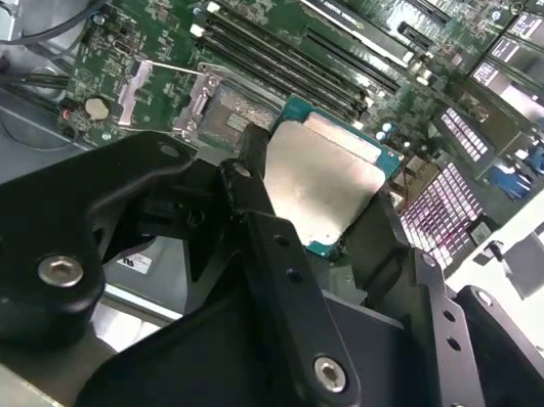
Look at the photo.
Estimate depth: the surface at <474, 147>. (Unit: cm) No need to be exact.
27cm.
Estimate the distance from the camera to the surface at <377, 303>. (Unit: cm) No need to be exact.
12cm.
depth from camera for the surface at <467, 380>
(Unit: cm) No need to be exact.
7cm.
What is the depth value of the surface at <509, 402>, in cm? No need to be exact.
9cm.
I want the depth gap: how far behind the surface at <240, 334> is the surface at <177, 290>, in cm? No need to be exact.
23cm.
